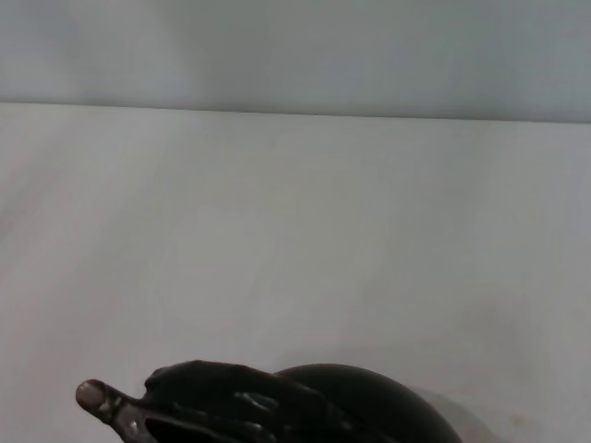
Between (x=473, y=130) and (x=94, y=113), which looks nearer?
(x=473, y=130)

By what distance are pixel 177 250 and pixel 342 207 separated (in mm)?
129

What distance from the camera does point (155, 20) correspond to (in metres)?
0.483

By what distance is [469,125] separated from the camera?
1.338ft

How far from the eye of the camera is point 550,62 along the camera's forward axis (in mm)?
363

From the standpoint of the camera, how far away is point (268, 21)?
432 mm

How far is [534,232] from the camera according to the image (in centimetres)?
33.2

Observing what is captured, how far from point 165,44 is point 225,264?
226 mm

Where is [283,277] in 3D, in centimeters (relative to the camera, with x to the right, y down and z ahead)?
(-1.2, 3.6, 37.1)

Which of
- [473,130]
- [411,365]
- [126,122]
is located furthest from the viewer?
[126,122]

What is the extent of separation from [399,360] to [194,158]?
0.272 meters

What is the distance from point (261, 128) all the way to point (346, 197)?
0.128 metres

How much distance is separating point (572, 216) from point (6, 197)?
499 mm

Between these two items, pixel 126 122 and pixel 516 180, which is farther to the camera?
pixel 126 122

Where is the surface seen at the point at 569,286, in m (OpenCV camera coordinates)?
(0.143, 0.034, 0.303)

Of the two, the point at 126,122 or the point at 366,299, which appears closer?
the point at 366,299

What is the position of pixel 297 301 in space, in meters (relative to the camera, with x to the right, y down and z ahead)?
(-0.003, 0.050, 0.354)

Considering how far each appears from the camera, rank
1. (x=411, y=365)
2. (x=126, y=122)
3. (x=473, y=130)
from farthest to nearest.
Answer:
1. (x=126, y=122)
2. (x=473, y=130)
3. (x=411, y=365)

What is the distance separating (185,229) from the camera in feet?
1.425

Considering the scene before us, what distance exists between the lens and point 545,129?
382mm

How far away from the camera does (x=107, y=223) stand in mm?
472

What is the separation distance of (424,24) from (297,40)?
0.102m

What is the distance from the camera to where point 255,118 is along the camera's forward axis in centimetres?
50.2
